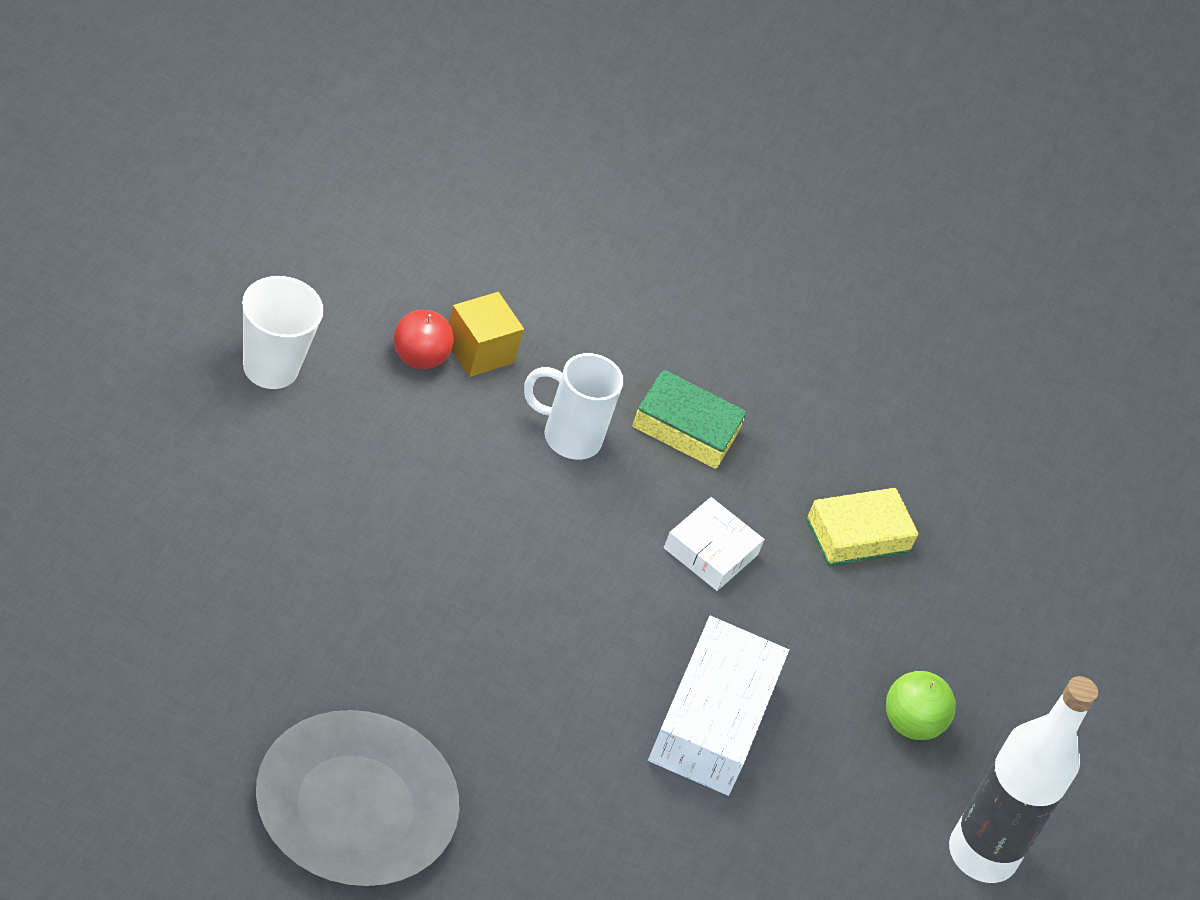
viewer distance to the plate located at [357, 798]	2.84m
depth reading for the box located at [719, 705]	2.94m
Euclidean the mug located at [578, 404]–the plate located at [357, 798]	0.53m
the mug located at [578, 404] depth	3.12m
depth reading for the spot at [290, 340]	3.08m
